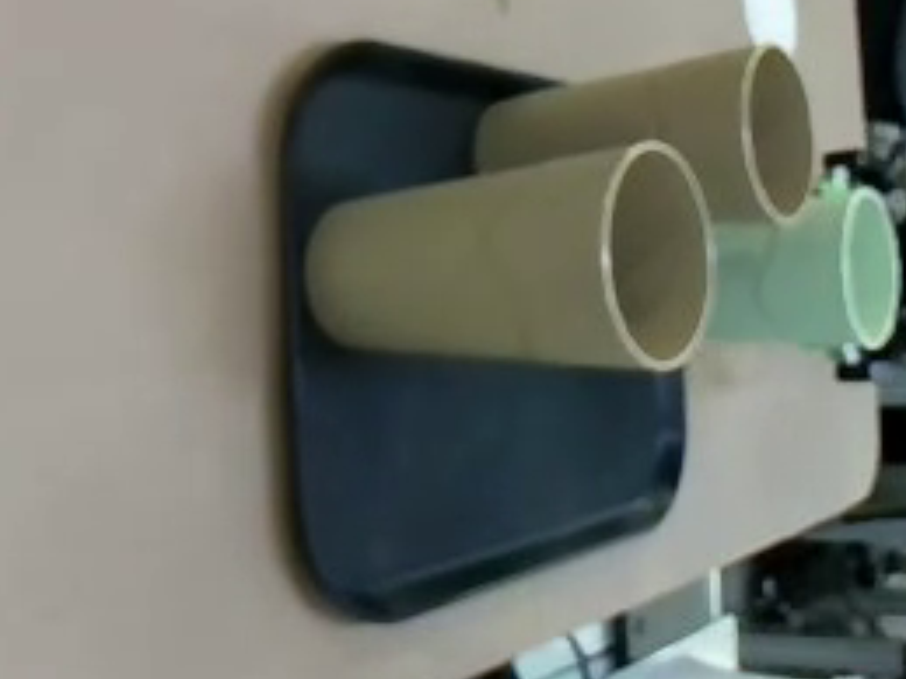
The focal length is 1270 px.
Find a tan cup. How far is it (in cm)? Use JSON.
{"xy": [571, 260], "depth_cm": 45.3}
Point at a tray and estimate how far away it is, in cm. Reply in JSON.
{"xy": [449, 477], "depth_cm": 61.2}
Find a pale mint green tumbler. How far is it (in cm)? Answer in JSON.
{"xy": [813, 278], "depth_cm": 65.3}
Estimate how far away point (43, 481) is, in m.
0.413
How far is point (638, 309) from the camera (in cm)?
51.5
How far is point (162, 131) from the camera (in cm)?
46.6
